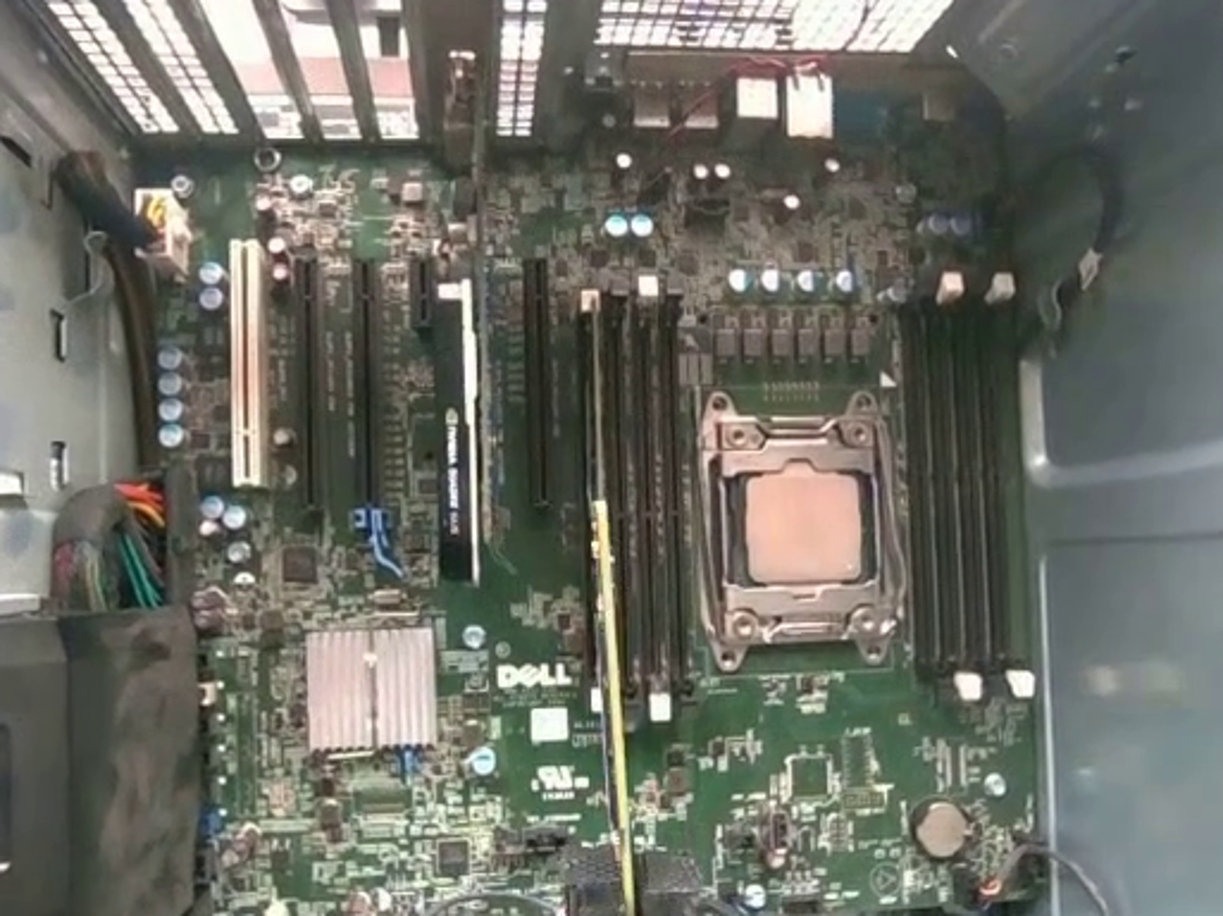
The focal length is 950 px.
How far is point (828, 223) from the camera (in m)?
0.361
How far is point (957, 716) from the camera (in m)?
0.359
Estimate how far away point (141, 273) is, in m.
0.320
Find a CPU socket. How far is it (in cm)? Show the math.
Position in the image: (802, 566)
Endpoints: (800, 419), (804, 643)
Span in the image = √((804 - 800)² + (643 - 419)²) = 224 px
True span ≈ 8.3 cm
Depth = focal length × true span / span in the image = 950 × 8.3 / 224 = 35.2 cm
